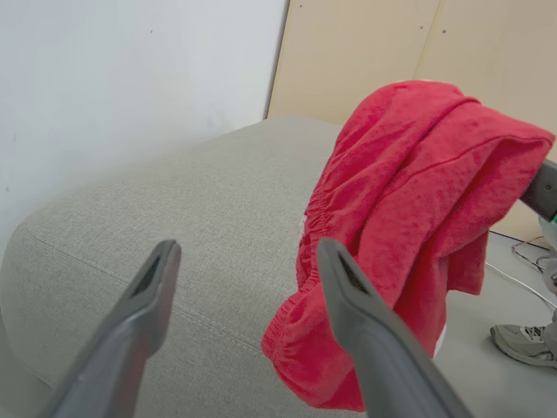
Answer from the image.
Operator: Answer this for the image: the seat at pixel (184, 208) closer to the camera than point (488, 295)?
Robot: yes
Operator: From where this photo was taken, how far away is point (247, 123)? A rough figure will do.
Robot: 60in
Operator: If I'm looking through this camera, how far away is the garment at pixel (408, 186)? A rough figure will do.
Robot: 7in
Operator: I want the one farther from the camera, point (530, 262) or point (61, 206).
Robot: point (530, 262)
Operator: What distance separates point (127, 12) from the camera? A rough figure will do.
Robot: 28in
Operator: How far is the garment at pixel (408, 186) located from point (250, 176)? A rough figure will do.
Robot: 17in
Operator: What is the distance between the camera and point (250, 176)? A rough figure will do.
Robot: 23in
